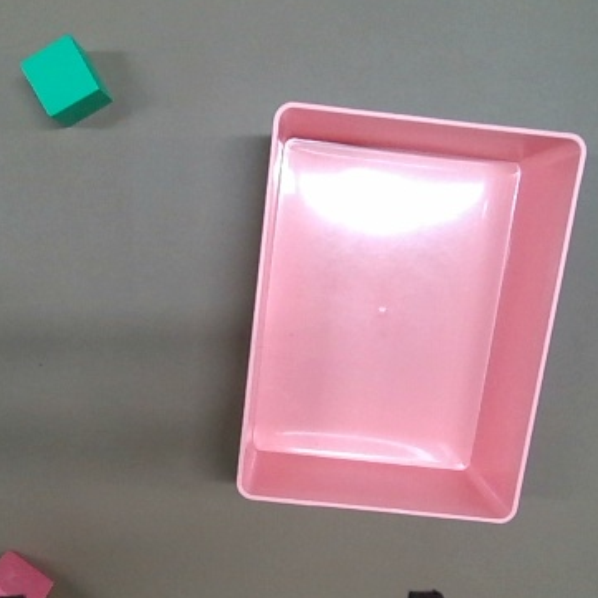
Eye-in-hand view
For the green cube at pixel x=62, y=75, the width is 5.2 cm.
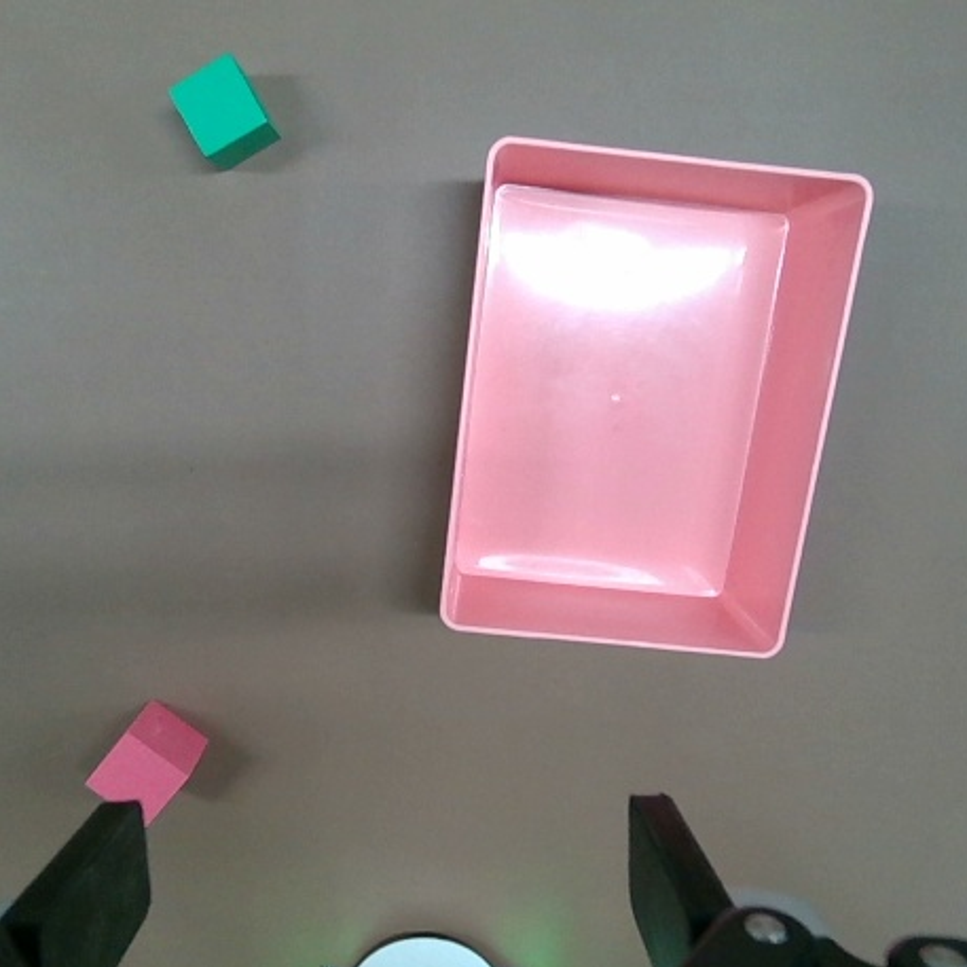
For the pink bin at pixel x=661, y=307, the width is 25.8 cm.
